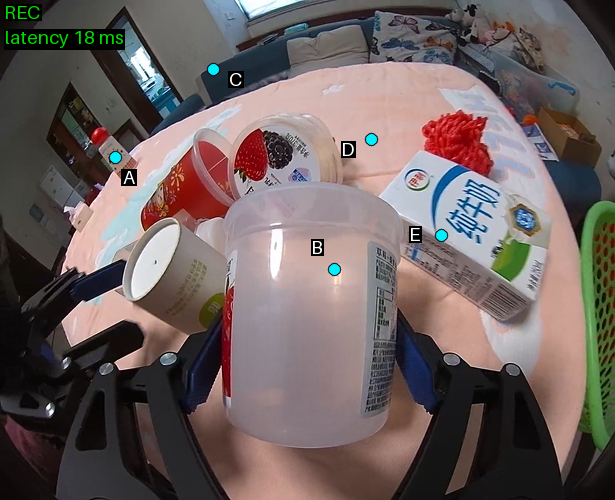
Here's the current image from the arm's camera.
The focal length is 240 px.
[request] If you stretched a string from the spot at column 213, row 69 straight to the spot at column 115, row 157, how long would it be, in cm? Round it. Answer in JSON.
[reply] {"estimate_cm": 171}
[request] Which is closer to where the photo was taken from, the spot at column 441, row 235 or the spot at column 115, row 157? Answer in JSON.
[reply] {"estimate": "spot at column 441, row 235"}
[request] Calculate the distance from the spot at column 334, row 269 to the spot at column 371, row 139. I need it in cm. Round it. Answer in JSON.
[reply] {"estimate_cm": 21}
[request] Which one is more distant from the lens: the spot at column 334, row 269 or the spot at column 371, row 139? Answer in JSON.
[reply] {"estimate": "spot at column 371, row 139"}
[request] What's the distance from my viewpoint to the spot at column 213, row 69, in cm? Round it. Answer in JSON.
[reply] {"estimate_cm": 151}
